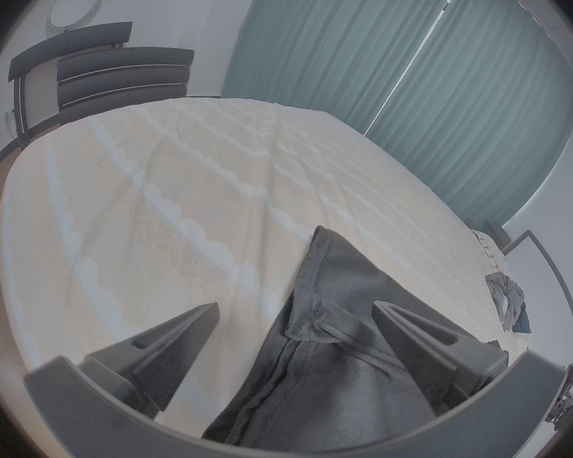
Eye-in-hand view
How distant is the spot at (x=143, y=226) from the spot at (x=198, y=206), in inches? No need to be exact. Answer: 2
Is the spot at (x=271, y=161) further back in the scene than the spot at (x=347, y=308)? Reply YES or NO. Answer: YES.
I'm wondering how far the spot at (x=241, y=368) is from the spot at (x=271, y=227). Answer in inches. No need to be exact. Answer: 4
